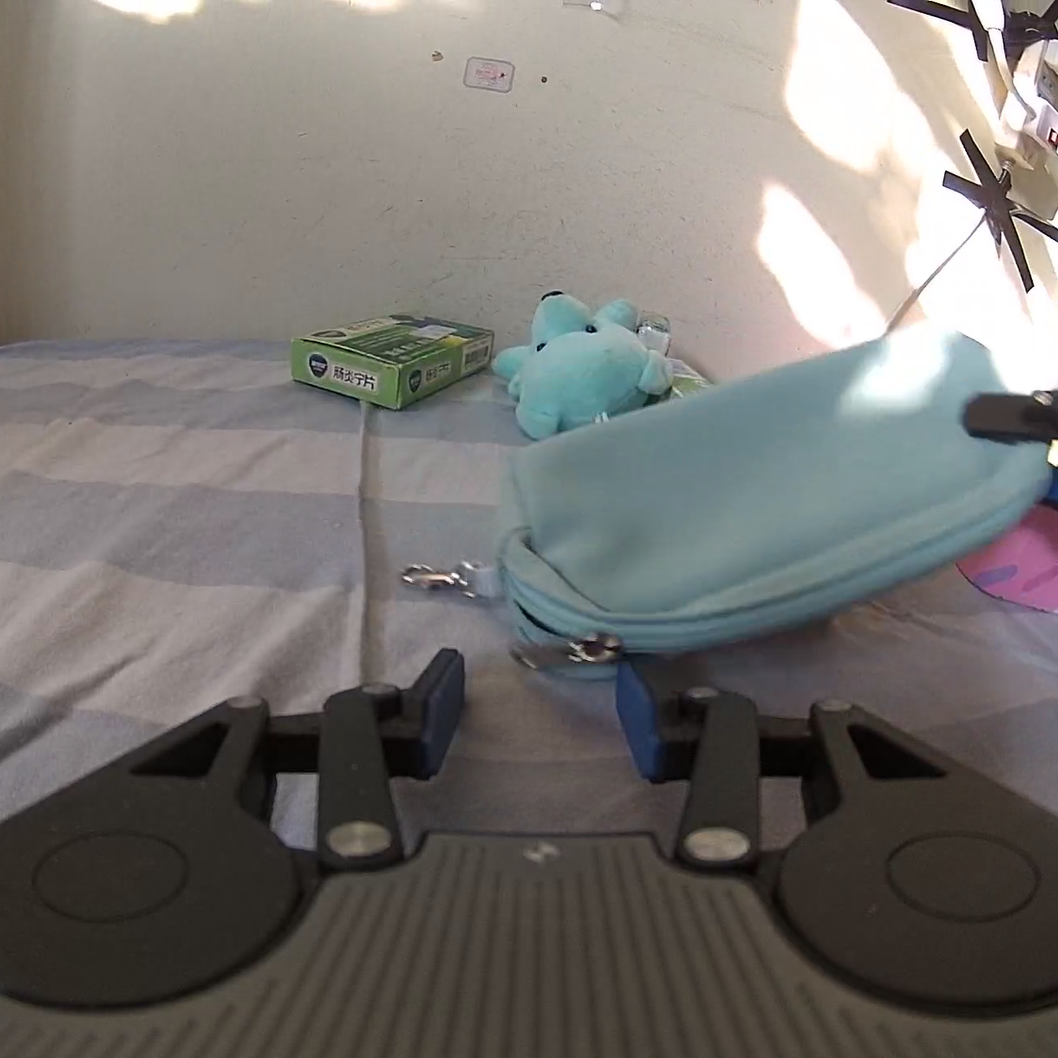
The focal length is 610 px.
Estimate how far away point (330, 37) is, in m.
0.304
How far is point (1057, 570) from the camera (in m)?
0.231
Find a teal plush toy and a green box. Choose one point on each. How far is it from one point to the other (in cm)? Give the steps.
Teal plush toy: pixel (585, 369), depth ≈ 29.5 cm
Green box: pixel (391, 361), depth ≈ 30.9 cm
Gap in the image plane ≈ 10.2 cm
Depth gap = 30.9 - 29.5 = 1.4 cm
Total distance = √(gap in the image plane² + depth gap²) = √(10.2² + 1.4²) = 10.3 cm
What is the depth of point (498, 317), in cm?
44.4
